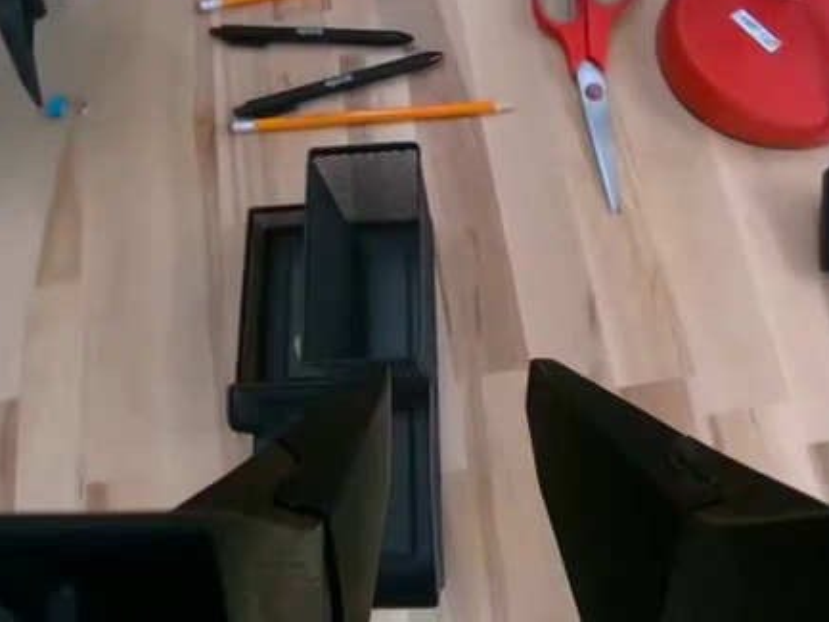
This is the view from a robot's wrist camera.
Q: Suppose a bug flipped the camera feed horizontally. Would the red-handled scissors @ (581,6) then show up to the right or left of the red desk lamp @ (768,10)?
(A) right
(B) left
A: A
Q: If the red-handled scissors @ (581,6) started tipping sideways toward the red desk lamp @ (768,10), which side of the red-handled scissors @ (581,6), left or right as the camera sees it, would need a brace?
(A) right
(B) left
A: A
